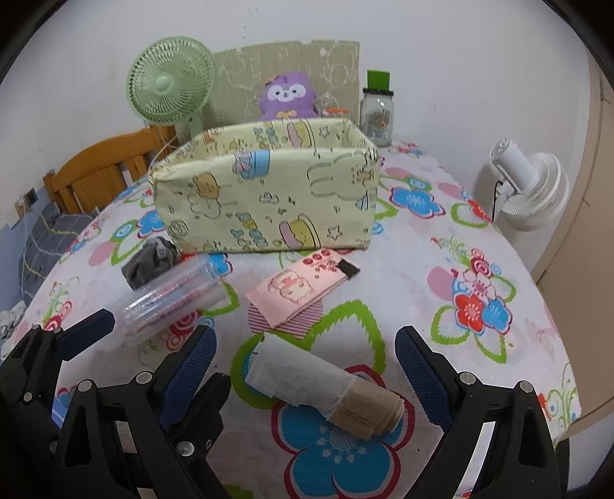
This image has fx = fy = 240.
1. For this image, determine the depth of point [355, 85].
49 centimetres
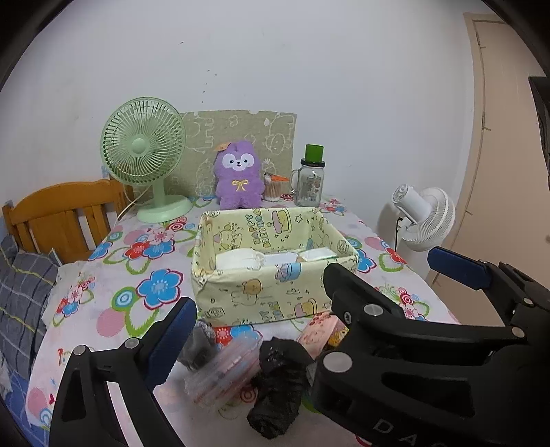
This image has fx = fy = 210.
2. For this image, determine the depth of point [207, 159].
62 centimetres
